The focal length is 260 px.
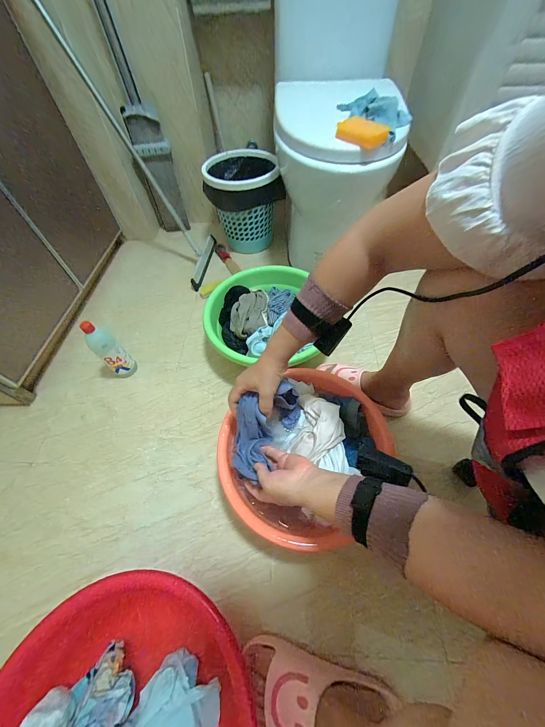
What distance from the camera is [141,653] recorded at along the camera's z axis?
0.383m

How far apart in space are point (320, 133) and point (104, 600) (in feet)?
4.893

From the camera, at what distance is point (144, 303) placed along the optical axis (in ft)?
2.931

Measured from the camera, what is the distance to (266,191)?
0.834 metres

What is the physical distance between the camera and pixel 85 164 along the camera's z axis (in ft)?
2.882

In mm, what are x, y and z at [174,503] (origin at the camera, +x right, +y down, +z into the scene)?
(-216, 307, 569)

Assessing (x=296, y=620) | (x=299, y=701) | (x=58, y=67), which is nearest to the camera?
(x=299, y=701)

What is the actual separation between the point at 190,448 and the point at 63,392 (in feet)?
1.365

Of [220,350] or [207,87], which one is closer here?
[220,350]

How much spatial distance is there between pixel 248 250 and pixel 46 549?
102.8 cm

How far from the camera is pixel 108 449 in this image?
0.637 m

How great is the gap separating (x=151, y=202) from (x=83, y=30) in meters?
0.423

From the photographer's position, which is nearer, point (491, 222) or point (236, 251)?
point (491, 222)

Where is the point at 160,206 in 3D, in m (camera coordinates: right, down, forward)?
(-0.452, -0.632, 1.044)

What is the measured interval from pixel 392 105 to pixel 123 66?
0.808m

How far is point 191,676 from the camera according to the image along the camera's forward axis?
1.212 ft

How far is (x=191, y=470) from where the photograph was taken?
0.604 meters

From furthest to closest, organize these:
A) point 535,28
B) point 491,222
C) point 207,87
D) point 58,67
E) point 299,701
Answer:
point 207,87 → point 58,67 → point 535,28 → point 299,701 → point 491,222

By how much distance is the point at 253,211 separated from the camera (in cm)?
88.6

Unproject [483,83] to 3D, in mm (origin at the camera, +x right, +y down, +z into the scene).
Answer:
(507, -673, 622)

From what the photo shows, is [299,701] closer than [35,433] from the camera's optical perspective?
Yes

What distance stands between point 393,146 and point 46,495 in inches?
43.32

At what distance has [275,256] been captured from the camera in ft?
3.458
